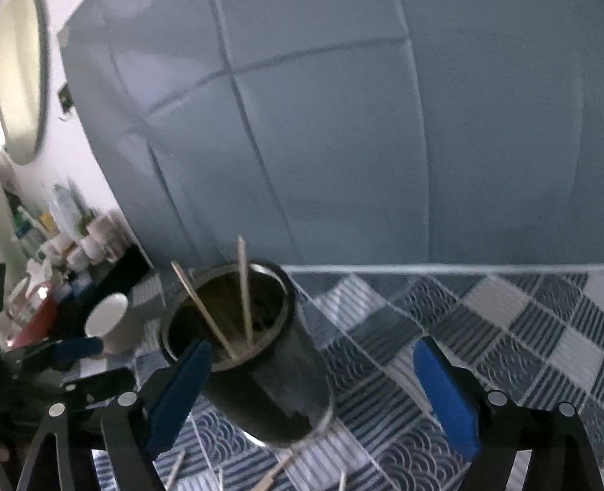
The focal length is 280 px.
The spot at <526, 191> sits 26.6cm from the camera.
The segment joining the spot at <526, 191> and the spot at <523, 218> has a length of 4.0cm.
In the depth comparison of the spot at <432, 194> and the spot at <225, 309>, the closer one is the spot at <225, 309>.
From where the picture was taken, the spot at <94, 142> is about 42.9cm away.
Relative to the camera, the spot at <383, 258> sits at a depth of 40.4cm.
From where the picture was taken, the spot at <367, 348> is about 31.5cm away.
